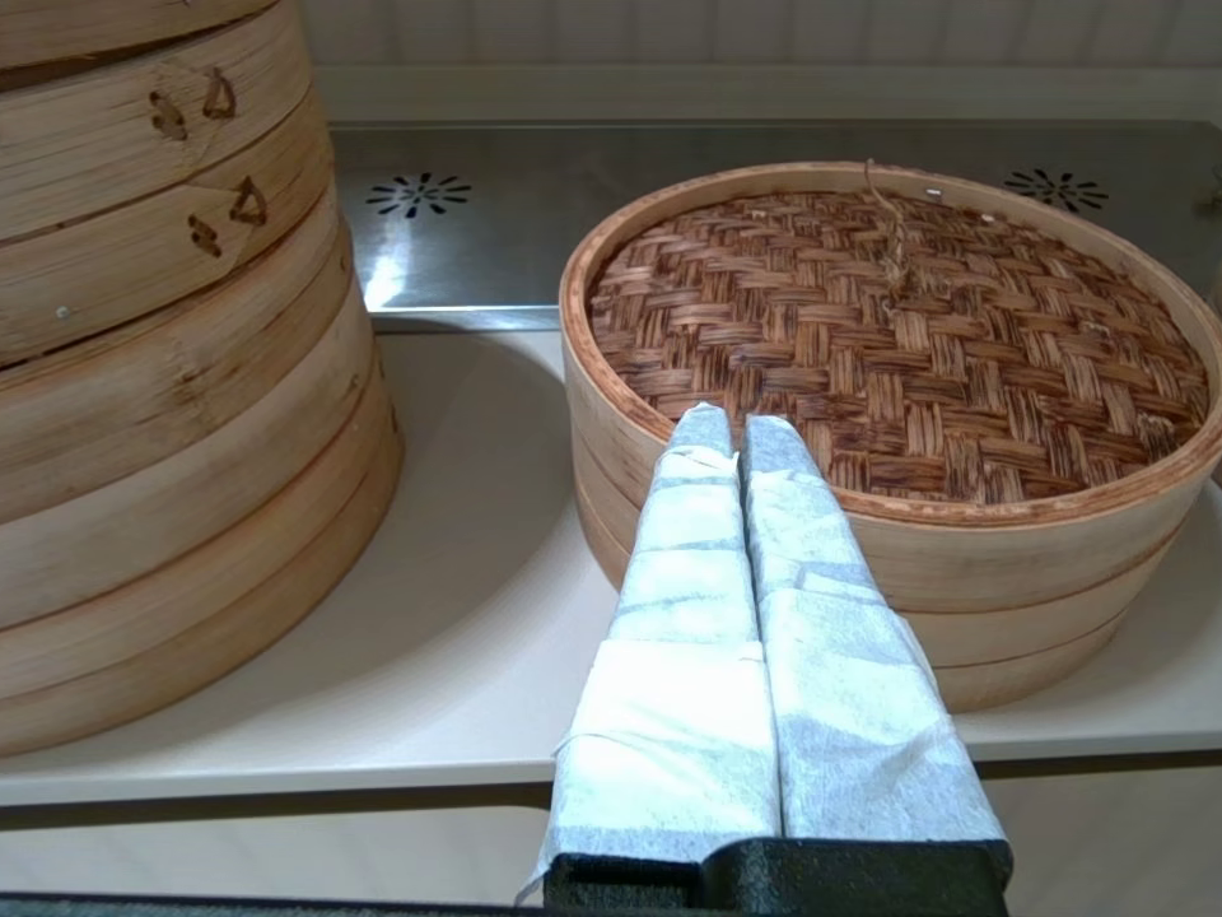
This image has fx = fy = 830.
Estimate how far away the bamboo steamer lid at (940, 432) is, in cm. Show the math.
Real size ≈ 25.8 cm
Edges: (564, 284), (1177, 526)
Apparent size = √((1177 - 564)² + (526 - 284)²) = 659 px
Distance from the camera = focal length · real size / apparent size = 830 · 25.8 / 659 = 32.5 cm
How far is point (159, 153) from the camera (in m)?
0.237
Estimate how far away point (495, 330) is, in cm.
54.5
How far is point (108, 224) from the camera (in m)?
0.232
